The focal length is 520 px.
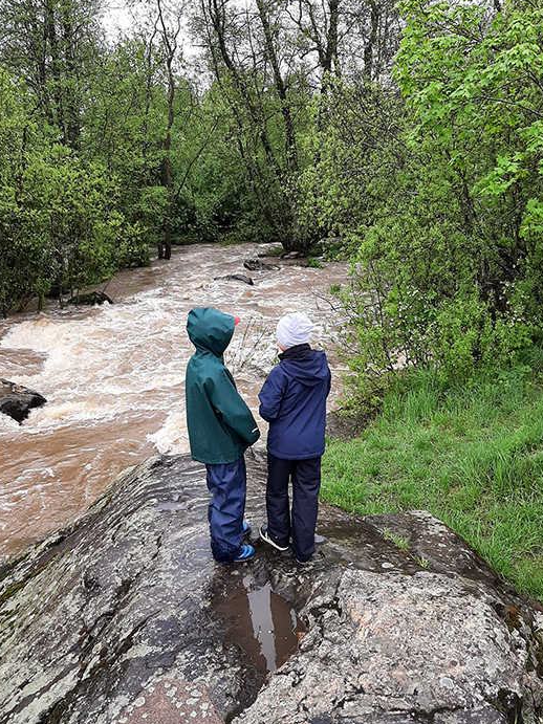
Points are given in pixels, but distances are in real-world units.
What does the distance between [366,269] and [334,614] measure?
467 centimetres

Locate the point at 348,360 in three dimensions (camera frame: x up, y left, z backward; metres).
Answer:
(0.02, -1.04, -6.98)

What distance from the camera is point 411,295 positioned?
21.1 feet

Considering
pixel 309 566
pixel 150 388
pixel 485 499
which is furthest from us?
pixel 150 388

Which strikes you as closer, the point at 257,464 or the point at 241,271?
the point at 257,464

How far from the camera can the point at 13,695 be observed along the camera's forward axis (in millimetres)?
2883

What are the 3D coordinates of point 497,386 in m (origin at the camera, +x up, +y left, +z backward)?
(-0.27, -2.58, -5.92)

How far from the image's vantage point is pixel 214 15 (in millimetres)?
21926

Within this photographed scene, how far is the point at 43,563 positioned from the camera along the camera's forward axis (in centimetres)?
458

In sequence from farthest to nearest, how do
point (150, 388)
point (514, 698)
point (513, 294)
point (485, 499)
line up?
point (150, 388) → point (513, 294) → point (485, 499) → point (514, 698)

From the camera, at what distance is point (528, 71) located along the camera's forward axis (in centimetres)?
514

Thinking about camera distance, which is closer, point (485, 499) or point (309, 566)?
point (309, 566)

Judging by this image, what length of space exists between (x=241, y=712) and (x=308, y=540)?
1.10m

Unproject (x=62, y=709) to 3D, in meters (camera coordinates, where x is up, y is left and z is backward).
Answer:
(-1.74, 1.05, -2.63)

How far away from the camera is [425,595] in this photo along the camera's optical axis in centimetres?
287

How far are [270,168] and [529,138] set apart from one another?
61.4ft

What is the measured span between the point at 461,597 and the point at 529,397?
3.48 metres

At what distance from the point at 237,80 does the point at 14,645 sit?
22331mm

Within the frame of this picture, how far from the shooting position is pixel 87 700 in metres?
2.58

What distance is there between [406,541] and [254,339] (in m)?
8.58

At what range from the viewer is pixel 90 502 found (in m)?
6.09

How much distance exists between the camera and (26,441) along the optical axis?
7.72 m

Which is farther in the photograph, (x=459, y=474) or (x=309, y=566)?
(x=459, y=474)
